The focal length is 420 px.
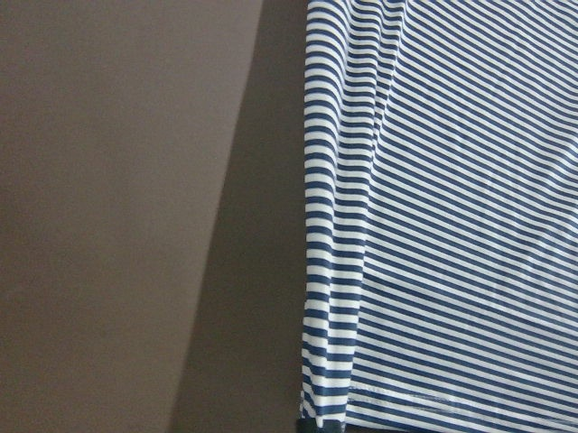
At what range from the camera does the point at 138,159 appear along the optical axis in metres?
0.203

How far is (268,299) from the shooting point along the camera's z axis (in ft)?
0.715

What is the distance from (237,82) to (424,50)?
132 millimetres

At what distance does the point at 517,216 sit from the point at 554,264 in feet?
0.146

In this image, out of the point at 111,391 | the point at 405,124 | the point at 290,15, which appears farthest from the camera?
the point at 405,124

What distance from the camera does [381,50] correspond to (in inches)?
10.15

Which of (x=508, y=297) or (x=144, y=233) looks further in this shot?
(x=508, y=297)

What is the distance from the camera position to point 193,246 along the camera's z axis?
0.208 metres

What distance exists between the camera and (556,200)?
0.987 ft

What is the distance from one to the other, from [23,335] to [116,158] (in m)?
0.088

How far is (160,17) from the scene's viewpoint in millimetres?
212

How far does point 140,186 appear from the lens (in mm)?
202

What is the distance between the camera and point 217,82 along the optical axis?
0.219 metres

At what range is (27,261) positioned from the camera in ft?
0.604

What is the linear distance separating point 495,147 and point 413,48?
89 mm

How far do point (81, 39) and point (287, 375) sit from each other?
0.194 metres

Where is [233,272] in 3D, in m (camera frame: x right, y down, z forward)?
(-0.028, 0.027, 0.213)

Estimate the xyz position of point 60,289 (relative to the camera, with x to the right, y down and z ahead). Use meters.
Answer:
(-0.102, 0.031, 0.188)

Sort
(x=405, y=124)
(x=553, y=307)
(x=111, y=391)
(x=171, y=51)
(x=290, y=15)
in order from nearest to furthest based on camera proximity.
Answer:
(x=111, y=391)
(x=171, y=51)
(x=290, y=15)
(x=405, y=124)
(x=553, y=307)

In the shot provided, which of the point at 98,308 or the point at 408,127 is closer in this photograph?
the point at 98,308

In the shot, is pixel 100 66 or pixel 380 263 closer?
pixel 100 66

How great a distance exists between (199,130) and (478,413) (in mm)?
231

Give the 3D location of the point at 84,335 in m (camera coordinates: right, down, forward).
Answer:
(-0.093, 0.053, 0.189)
